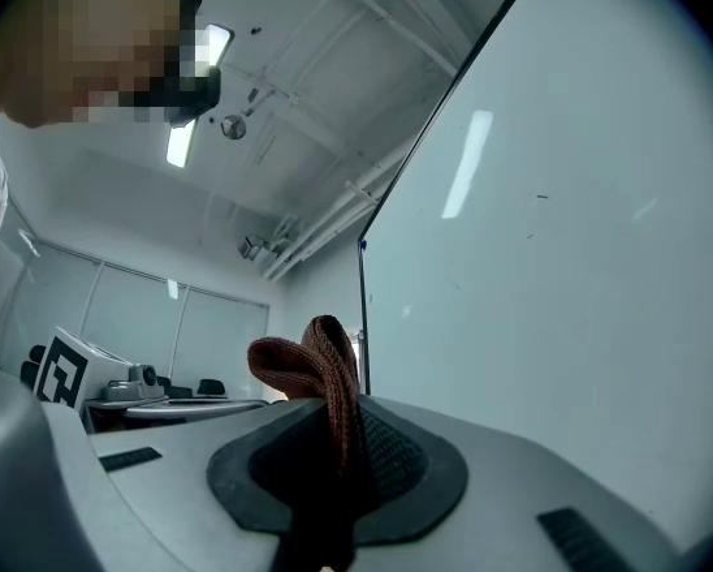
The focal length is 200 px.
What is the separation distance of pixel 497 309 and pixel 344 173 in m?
2.629

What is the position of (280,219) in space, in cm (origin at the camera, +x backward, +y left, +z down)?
(-308.9, 125.6, -112.7)

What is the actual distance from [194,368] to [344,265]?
92.11 inches

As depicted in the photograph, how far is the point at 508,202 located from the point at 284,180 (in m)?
2.897

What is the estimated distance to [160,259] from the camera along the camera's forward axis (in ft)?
6.451

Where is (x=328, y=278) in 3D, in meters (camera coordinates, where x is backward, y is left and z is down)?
(-2.478, 0.353, -0.101)

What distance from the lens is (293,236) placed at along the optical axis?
8.542 feet

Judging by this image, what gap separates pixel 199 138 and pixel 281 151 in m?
1.059

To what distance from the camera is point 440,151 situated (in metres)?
0.289

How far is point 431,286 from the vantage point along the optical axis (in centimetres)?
29.8

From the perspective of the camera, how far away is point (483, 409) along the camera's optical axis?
0.176 meters

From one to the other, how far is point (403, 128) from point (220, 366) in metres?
3.660

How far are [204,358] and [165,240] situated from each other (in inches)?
69.98

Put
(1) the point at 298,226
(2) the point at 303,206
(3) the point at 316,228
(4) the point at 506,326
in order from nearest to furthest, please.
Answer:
(4) the point at 506,326 → (3) the point at 316,228 → (1) the point at 298,226 → (2) the point at 303,206

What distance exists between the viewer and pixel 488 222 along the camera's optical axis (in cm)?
20.8

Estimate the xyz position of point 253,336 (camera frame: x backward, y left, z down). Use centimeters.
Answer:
(-263.0, 153.0, 74.3)

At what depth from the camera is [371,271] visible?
498 mm

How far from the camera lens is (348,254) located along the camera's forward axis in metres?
2.320

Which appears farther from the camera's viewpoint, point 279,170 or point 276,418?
point 279,170

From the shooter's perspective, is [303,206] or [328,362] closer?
[328,362]

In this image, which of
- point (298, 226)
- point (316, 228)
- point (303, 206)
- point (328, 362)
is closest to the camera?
point (328, 362)

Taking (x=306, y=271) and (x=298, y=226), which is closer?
(x=298, y=226)

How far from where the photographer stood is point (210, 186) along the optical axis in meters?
2.296
